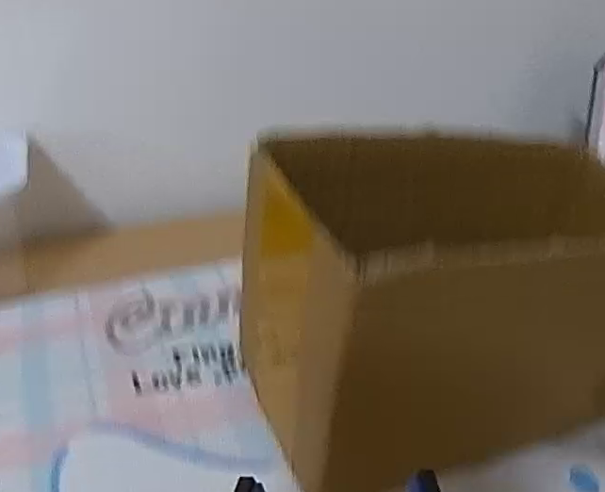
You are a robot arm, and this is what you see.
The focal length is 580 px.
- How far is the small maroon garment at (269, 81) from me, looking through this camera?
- I can't spot any small maroon garment.
